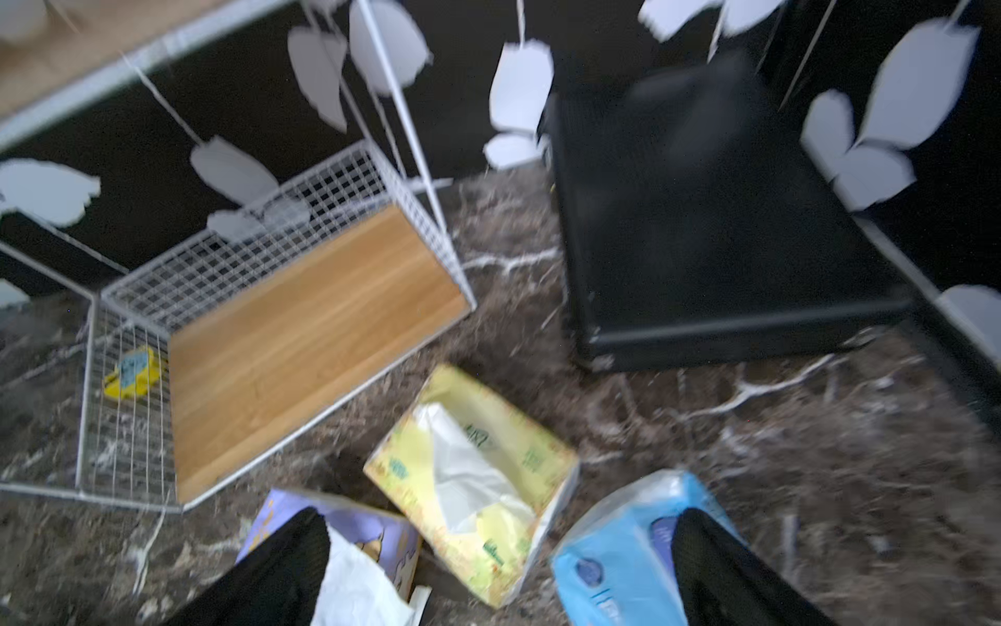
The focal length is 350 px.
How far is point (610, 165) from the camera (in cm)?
32.0
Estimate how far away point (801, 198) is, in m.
0.265
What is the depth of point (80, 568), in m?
0.294
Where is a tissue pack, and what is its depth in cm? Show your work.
Location: (471, 468)
Endpoints: (394, 426), (544, 537)
Size in the image = √((544 - 394)² + (537 - 426)²) = 187 px
True size ≈ 12.3 cm
Distance = focal length · true size / size in the image = 350 · 12.3 / 187 = 23.0 cm
